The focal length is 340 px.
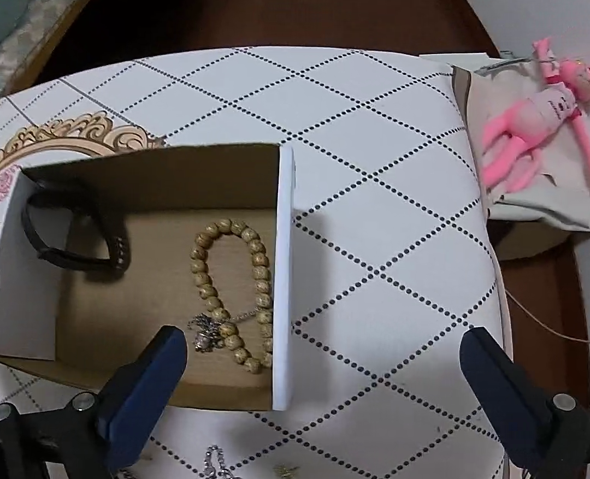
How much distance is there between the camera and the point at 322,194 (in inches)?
8.83

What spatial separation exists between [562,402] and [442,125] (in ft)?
0.76

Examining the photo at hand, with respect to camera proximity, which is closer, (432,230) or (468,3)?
(432,230)

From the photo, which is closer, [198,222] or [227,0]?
[198,222]

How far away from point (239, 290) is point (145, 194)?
84 millimetres

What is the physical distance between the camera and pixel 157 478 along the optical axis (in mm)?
165

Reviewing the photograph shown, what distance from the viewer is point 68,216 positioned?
0.21m

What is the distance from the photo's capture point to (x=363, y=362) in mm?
188

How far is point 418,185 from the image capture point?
0.736ft

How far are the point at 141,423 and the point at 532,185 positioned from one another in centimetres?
59.2

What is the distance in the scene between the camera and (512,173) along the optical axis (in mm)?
503

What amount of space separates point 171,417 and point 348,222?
17.0 cm

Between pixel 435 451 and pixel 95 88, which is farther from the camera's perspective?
pixel 95 88

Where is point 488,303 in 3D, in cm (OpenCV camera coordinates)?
(12.8, 4.4, 19.5)

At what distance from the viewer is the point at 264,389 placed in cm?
17.2

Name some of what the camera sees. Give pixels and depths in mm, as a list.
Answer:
- plush toy (543, 120): 480 mm

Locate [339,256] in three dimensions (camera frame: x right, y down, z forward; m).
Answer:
(0.028, 0.011, 0.210)

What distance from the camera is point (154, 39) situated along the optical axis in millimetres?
918
